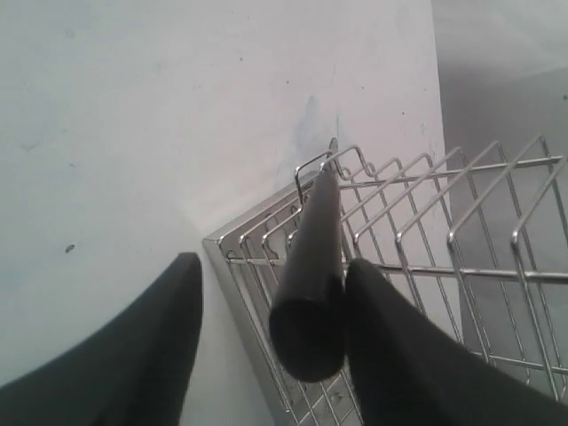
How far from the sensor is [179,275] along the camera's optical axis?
0.103 m

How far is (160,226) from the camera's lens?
0.223 metres

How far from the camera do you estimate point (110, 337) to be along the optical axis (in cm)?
7.7

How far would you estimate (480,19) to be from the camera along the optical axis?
49.2 centimetres

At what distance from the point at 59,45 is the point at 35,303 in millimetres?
113

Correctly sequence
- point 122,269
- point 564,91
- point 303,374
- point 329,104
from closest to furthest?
point 303,374 → point 122,269 → point 329,104 → point 564,91

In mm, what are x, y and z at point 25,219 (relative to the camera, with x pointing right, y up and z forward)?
(-107, -10, 184)

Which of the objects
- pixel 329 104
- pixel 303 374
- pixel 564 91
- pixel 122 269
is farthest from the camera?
pixel 564 91

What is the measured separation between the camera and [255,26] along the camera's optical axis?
10.77 inches

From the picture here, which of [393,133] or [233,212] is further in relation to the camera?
[393,133]

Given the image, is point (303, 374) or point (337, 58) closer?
point (303, 374)

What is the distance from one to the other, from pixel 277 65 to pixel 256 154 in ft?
0.207

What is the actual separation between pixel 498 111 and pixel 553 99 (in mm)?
55

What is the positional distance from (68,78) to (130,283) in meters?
0.098

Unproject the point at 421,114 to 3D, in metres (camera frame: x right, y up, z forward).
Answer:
(0.125, 0.073, 0.398)

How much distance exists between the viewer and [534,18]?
455 millimetres

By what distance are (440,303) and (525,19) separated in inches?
12.12

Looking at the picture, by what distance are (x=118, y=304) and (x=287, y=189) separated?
0.122m

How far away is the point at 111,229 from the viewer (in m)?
0.207

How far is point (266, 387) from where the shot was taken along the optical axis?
0.264 meters

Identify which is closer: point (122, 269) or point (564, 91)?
point (122, 269)

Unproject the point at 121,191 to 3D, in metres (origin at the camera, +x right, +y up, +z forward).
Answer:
(-0.078, 0.002, 0.211)

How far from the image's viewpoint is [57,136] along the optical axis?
0.194 meters
